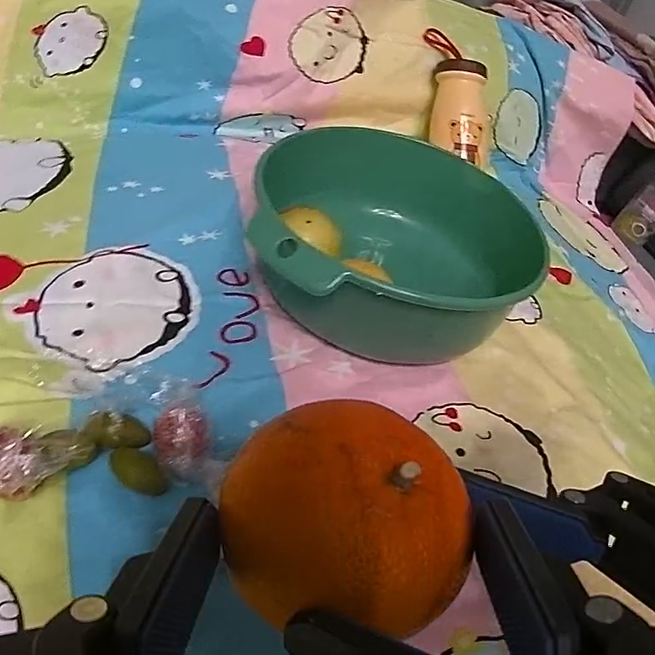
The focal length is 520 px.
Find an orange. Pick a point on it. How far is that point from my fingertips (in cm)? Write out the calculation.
Where the fingertips would meet: at (353, 512), depth: about 13.1 cm
Orange: at (345, 512), depth: about 10.2 cm
Forward = object depth - fingertip depth = 10.2 - 13.1 = -2.9 cm
Right of the fingertips: about -0.2 cm
Down from the fingertips: about -0.8 cm
Straight-line distance = sqrt(forward^2 + right^2 + down^2) = sqrt((-2.9)^2 + (-0.2)^2 + (-0.8)^2) = 3.0 cm
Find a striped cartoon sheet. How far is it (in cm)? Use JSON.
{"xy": [14, 149], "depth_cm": 36.1}
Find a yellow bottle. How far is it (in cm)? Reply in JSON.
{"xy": [458, 129], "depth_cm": 52.1}
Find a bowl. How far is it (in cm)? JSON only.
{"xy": [462, 251], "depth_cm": 41.8}
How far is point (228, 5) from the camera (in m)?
0.426
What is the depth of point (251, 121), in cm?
50.5
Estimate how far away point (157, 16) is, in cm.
39.5
